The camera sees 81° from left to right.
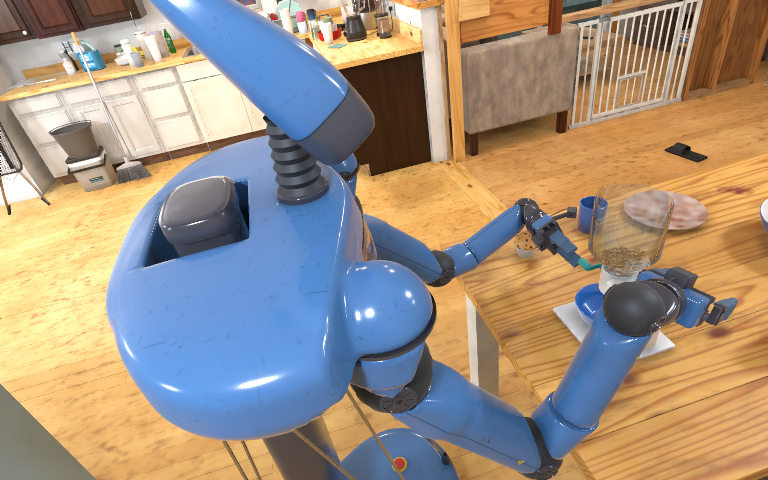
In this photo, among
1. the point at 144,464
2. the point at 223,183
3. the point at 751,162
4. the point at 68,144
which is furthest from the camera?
the point at 68,144

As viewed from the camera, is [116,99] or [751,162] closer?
[751,162]

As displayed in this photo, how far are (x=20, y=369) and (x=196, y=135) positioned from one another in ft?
8.808

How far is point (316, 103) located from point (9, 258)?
401.4 centimetres

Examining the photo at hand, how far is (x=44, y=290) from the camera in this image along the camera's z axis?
2.974 m

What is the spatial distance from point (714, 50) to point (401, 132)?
280.2 cm

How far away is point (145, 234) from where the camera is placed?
24.92 inches

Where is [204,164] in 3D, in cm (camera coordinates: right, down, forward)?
(-32.4, -13.6, 81.3)

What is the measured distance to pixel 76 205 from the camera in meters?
4.018

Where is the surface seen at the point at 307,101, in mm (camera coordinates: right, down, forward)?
(-84, -152, 493)

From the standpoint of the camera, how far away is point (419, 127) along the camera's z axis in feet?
11.543

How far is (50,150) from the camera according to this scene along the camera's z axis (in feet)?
13.728

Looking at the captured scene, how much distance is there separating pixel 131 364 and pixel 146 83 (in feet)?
14.427

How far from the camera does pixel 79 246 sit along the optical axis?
339.4 centimetres

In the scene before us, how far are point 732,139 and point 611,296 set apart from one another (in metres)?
3.552

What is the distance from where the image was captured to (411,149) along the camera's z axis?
360.0cm

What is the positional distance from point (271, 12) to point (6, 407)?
14.279 feet

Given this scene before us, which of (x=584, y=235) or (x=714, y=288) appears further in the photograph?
(x=584, y=235)

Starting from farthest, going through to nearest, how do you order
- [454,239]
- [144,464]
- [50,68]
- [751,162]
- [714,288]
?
[50,68], [454,239], [144,464], [751,162], [714,288]

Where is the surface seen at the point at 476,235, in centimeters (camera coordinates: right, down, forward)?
(25.2, -1.2, 122.6)

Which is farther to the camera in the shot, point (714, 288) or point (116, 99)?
point (116, 99)

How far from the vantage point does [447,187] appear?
3.308 m

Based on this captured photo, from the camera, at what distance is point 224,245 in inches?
23.99
